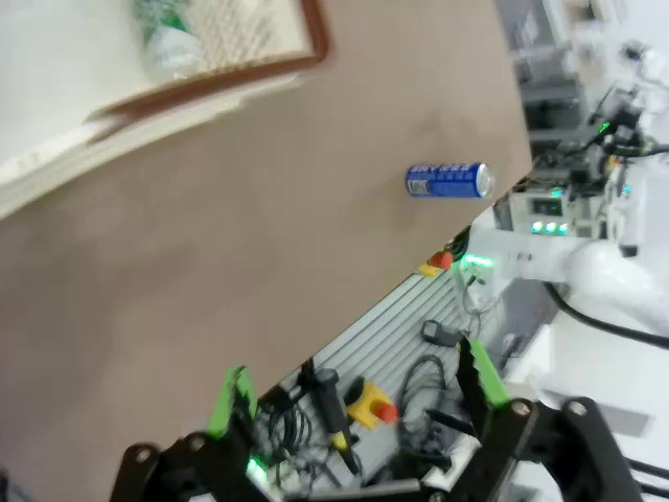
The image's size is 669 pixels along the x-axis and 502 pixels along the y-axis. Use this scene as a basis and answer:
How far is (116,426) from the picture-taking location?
0.346m

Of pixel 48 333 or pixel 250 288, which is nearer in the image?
pixel 48 333

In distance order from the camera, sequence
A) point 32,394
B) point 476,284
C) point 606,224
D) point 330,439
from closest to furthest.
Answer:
point 32,394, point 330,439, point 476,284, point 606,224

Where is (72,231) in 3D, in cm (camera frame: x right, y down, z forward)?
(-25.6, -2.5, 30.5)

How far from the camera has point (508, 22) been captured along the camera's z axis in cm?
244.2

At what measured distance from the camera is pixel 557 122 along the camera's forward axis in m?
2.161

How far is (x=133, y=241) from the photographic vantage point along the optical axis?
0.346 metres

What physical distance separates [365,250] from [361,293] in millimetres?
63

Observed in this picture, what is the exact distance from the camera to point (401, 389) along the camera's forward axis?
0.844 metres

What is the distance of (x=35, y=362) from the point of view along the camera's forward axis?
28.7cm

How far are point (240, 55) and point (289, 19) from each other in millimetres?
82

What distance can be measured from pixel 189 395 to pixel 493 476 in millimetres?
396

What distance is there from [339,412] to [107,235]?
524mm

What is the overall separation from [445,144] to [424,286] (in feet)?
1.107

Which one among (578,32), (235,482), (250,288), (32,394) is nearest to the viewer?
(235,482)

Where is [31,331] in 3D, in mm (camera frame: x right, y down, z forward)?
(-302, 74, 284)

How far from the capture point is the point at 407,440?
0.882 m

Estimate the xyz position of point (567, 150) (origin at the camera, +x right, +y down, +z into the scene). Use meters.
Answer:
(1.507, -0.695, 2.079)

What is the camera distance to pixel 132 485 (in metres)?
0.088

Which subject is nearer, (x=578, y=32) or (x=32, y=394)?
(x=32, y=394)

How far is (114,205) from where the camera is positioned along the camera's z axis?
1.081ft

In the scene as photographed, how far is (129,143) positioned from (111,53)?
0.325 ft

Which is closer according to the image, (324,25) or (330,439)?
(324,25)
